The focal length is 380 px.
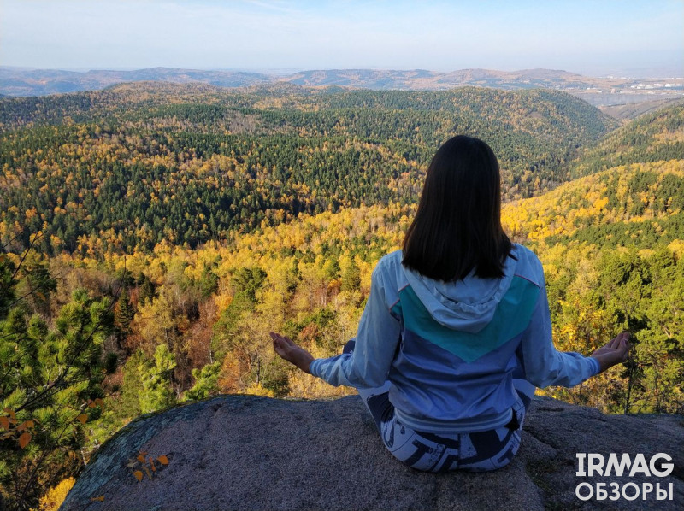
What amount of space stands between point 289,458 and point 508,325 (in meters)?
2.31

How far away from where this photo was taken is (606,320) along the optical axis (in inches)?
627

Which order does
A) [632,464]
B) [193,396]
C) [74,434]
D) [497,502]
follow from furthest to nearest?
1. [193,396]
2. [74,434]
3. [632,464]
4. [497,502]

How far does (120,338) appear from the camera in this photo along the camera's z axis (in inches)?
1405

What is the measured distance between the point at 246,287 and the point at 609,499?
126 ft

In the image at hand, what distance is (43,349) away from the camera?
5910 mm

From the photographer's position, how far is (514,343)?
2211 millimetres

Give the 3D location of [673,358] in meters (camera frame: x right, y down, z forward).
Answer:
(11.73, 3.65, 13.59)

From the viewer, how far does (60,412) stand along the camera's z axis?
18.8 ft

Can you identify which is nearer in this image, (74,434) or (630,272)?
(74,434)

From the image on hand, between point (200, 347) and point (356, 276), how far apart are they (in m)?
17.4

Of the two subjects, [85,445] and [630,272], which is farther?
[630,272]

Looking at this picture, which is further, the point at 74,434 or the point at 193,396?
the point at 193,396

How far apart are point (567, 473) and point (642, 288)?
63.4ft

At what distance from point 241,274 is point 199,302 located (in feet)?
32.4

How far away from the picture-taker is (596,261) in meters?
27.3

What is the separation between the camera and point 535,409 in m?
4.23

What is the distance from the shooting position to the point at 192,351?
118 feet

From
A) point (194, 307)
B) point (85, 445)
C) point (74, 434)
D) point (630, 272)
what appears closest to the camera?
point (74, 434)

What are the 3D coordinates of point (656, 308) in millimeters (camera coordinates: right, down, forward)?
(11652, 1950, 14234)

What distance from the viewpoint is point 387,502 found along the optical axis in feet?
8.82

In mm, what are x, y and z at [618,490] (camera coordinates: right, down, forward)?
(1998, 1696, 2773)

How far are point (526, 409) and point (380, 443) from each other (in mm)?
1231
